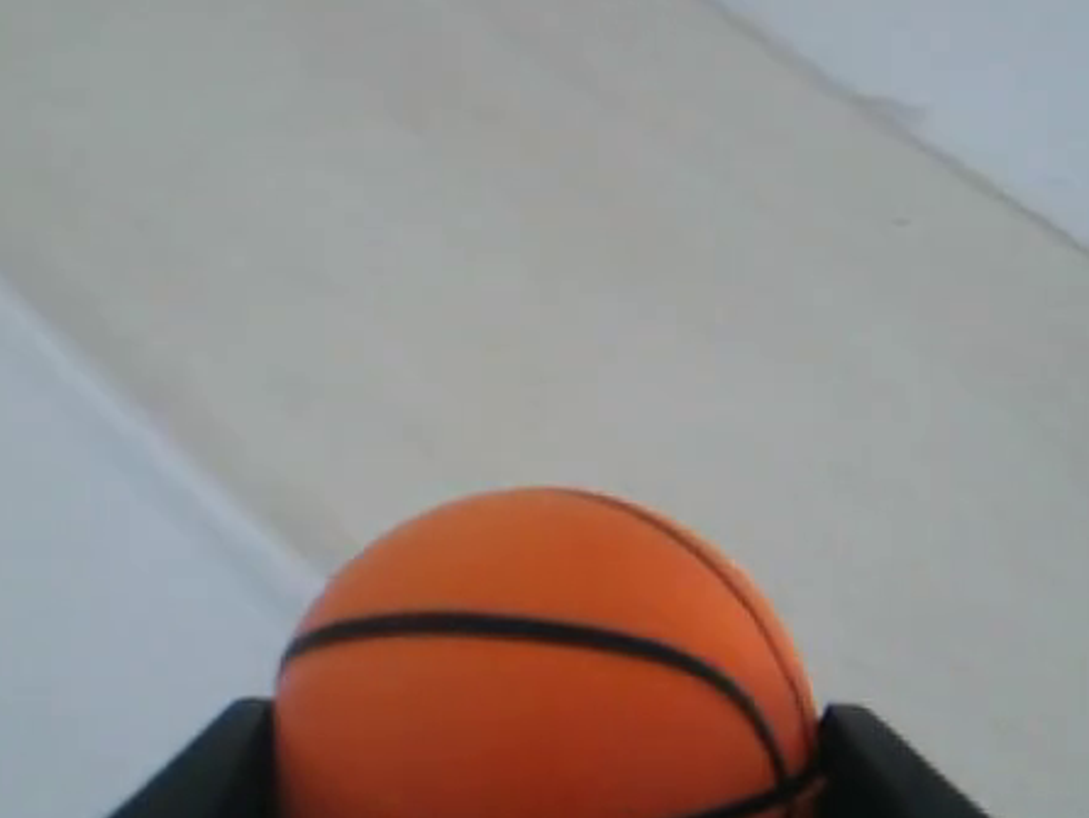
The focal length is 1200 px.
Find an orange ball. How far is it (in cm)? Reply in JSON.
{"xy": [545, 709], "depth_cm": 9.8}
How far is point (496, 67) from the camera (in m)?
0.386
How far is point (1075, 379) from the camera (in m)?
0.378
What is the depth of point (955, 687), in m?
0.330
